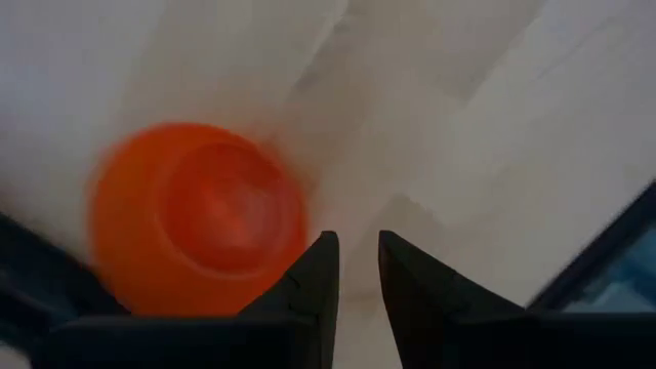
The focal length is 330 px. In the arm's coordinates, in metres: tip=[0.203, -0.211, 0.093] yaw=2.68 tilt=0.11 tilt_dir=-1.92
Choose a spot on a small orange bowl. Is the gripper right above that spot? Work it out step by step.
Small orange bowl: pixel (197, 206)
Spot straight below the gripper: (349, 178)
Offset right in the picture ~ -0.101 m
Offset up in the picture ~ -0.019 m
Picture right, in the arm's axes = (cos(yaw), sin(yaw)) = (cos(2.68), sin(2.68)) = (-0.895, 0.445)
Picture up, in the arm's axes = (-sin(yaw), cos(yaw)) = (-0.445, -0.895)
Move = offset right * picture right + offset up * picture up = -0.101 * (-0.895, 0.445) + (-0.019) * (-0.445, -0.895) = (0.099, -0.028) m
Goal = tip + move = (0.203, -0.211) + (0.099, -0.028) = (0.302, -0.239) m
Length of the move = sqrt(0.099**2 + (-0.028)**2) = 0.103 m
Lined up (within 0.02 m)? 0.103 >= 0.02, so no
